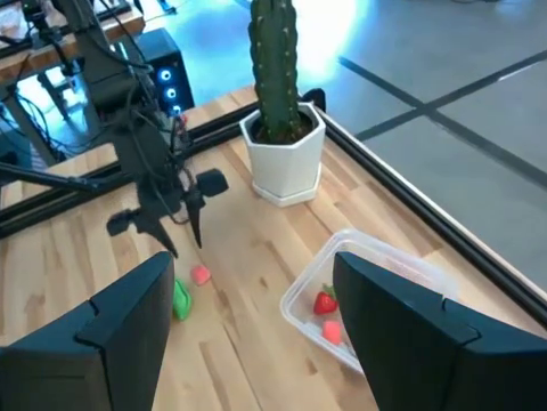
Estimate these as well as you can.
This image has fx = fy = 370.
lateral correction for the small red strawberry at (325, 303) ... 12.2 cm to the right
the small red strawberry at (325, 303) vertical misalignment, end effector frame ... 25.4 cm down
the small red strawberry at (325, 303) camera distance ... 51.5 cm
